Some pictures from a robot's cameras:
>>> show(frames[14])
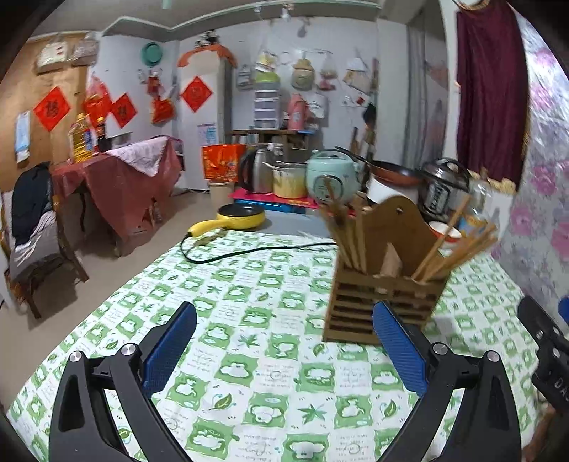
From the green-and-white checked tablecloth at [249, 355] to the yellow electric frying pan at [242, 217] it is 43.7 cm.
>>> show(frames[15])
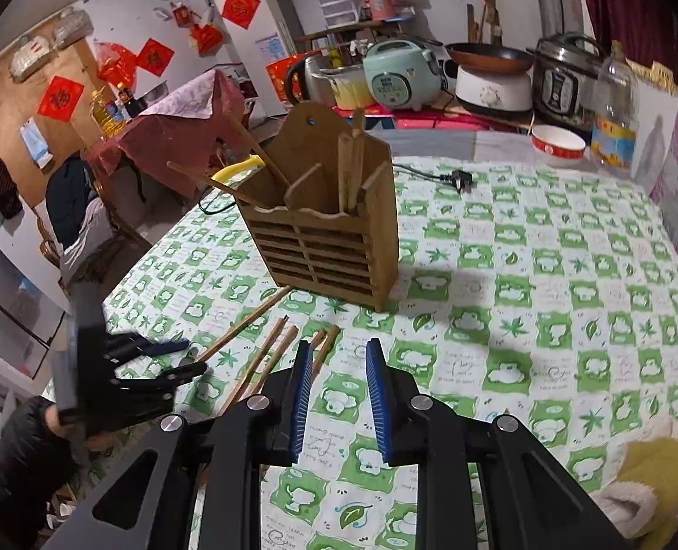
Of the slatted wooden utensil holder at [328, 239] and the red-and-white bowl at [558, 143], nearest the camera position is the slatted wooden utensil holder.
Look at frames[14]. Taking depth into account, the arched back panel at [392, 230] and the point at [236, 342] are 25.6 cm apart.
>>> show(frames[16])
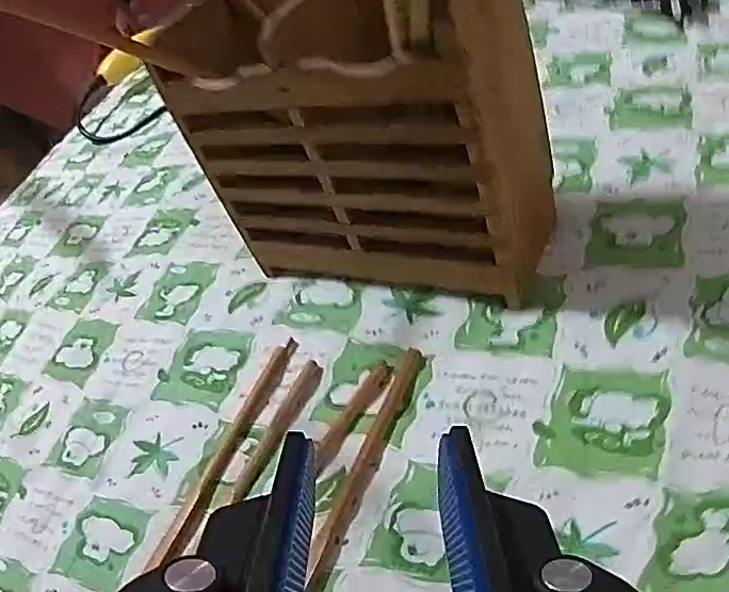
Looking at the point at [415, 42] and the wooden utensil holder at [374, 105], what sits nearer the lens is the point at [415, 42].
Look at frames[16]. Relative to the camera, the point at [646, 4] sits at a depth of 38.9 cm.
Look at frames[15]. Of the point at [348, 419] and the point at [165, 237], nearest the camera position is the point at [348, 419].
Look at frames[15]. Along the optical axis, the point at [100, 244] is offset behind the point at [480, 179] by 68.4 cm.
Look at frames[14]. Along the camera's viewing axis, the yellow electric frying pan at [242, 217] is 62.2 cm out.
